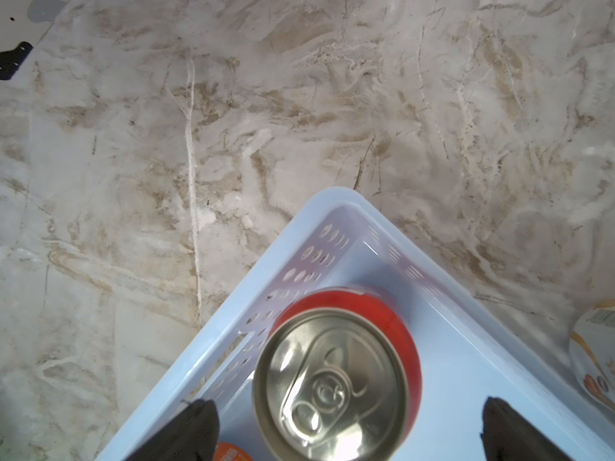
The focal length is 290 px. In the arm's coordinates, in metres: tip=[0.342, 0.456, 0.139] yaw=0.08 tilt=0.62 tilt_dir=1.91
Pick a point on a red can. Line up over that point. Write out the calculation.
Red can: pixel (337, 382)
Going straight down, the gripper lands at: (352, 411)
Gap right in the picture ≈ -0.005 m
Gap up in the picture ≈ 0.008 m
Picture right, in the arm's axes = (cos(yaw), sin(yaw)) = (cos(0.08), sin(0.08)) = (0.997, 0.080)
Picture up, in the arm's axes = (-sin(yaw), cos(yaw)) = (-0.080, 0.997)
Move = gap right × picture right + gap up × picture up = -0.005 × (0.997, 0.080) + 0.008 × (-0.080, 0.997) = (-0.006, 0.008) m
Goal = tip + move = (0.342, 0.456) + (-0.006, 0.008) = (0.336, 0.464) m
Length of the move = √((-0.006)² + 0.008²) = 0.010 m
Lined up before the move (within 0.02 m)? 0.010 < 0.02, so yes
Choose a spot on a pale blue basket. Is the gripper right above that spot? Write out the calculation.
Pale blue basket: pixel (492, 364)
Going straight down, the gripper lands at: (352, 411)
Gap right in the picture ≈ 0.077 m
Gap up in the picture ≈ -0.007 m, after correcting for the viewing angle (in raw pixels, the point is above the landing spot)
Picture right, in the arm's axes = (cos(yaw), sin(yaw)) = (cos(0.08), sin(0.08)) = (0.997, 0.080)
Picture up, in the arm's axes = (-sin(yaw), cos(yaw)) = (-0.080, 0.997)
Move = gap right × picture right + gap up × picture up = 0.077 × (0.997, 0.080) + (-0.007) × (-0.080, 0.997) = (0.077, -0.001) m
Goal = tip + move = (0.342, 0.456) + (0.077, -0.001) = (0.419, 0.455) m
Length of the move = √(0.077² + (-0.001)²) = 0.077 m
Lined up (within 0.02 m)? 0.077 ≥ 0.02, so no
